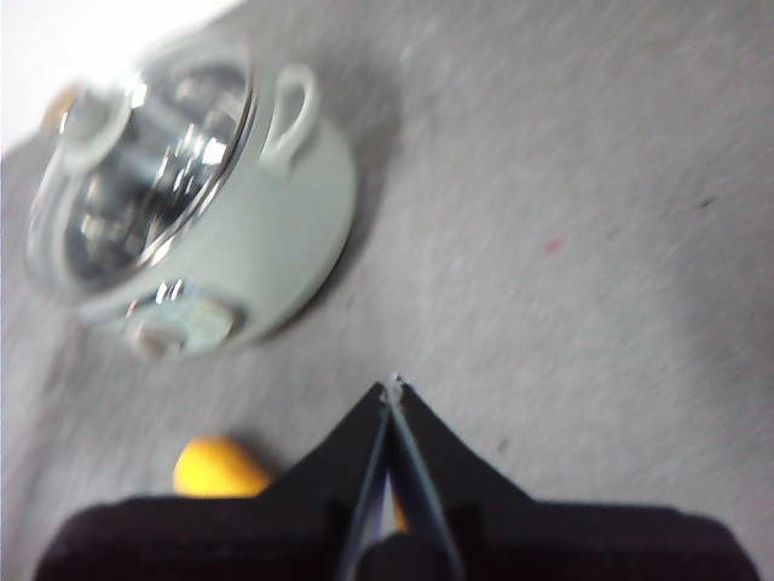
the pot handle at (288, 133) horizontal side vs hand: left
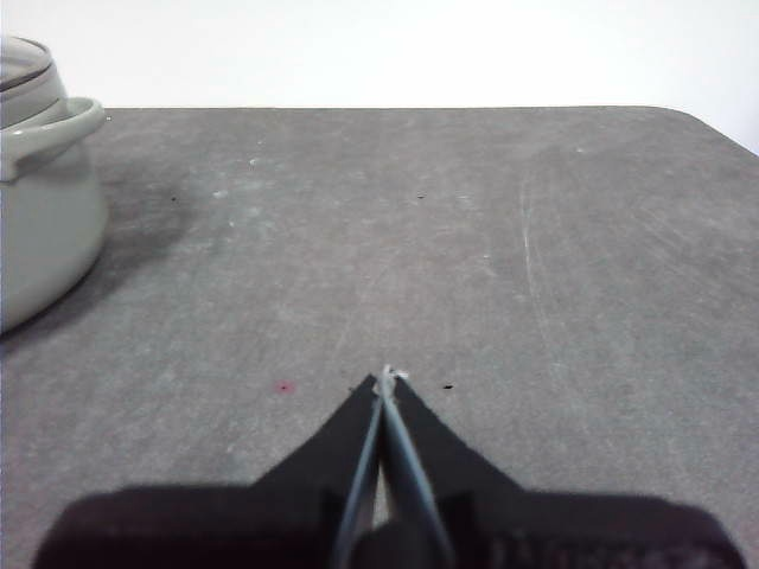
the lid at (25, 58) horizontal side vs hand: left
